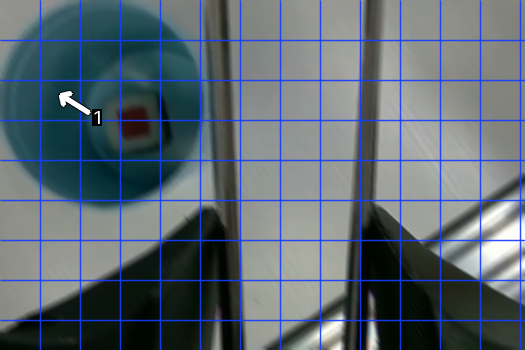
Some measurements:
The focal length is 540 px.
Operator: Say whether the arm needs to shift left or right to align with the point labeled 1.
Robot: Left.
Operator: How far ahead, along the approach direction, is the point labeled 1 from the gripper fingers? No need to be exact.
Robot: 169 millimetres.
